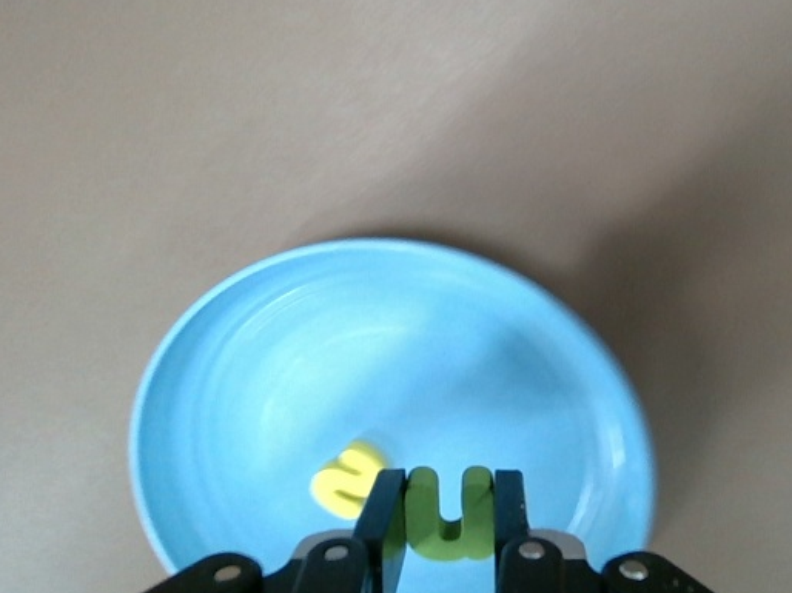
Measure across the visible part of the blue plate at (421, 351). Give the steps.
Physical size ≈ 18.2 cm
Edge pixels: (135, 408), (635, 399)
Apparent size = sqrt((635 - 135)^2 + (408 - 399)^2) = 500 px
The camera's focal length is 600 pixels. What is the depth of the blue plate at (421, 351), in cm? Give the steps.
Distance from the camera = focal length * physical size / apparent size = 600 * 18.2 / 500 = 21.8 cm
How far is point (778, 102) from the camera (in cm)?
20.4
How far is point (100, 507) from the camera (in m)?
0.264
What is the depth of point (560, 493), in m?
0.238
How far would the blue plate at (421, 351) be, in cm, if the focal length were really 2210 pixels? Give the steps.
Distance from the camera = focal length * physical size / apparent size = 2210 * 18.2 / 500 = 80.4 cm
